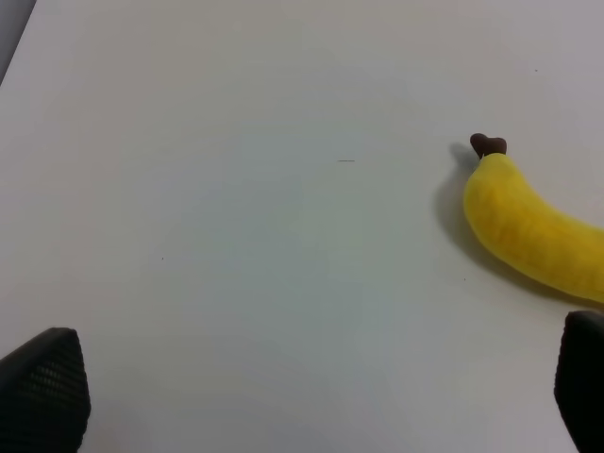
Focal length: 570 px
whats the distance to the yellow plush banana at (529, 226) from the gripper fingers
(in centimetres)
29.4
